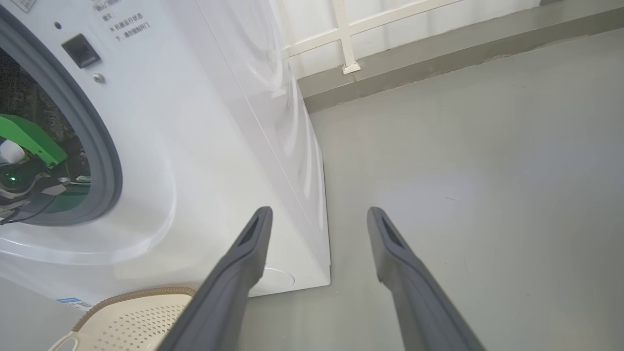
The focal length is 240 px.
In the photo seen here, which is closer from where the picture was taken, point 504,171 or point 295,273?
point 295,273

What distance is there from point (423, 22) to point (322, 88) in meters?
0.413

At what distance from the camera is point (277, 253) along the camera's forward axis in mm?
321

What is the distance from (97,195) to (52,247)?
0.572ft

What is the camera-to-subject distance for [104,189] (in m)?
0.256

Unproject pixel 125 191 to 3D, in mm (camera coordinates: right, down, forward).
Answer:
(-209, 20, 264)

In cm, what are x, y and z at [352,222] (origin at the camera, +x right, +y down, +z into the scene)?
(8.3, 10.2, 49.4)

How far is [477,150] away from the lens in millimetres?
522

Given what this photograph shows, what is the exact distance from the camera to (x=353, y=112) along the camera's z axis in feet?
2.552

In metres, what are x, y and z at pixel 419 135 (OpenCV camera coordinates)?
(0.274, -0.097, 0.613)

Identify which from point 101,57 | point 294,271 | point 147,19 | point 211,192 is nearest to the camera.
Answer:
point 147,19

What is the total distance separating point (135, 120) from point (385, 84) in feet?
2.443

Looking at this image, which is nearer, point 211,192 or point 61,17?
point 61,17

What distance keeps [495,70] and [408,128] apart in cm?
34.5

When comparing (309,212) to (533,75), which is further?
(533,75)

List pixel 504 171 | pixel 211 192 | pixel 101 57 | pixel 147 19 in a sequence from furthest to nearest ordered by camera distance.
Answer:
1. pixel 504 171
2. pixel 211 192
3. pixel 101 57
4. pixel 147 19

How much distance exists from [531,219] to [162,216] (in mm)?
548

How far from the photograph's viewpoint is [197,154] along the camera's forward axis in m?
0.210

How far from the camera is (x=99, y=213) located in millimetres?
283

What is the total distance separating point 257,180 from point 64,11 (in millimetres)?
183

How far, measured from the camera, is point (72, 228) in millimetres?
307

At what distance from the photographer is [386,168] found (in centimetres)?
57.0

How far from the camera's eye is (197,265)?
33.9 centimetres
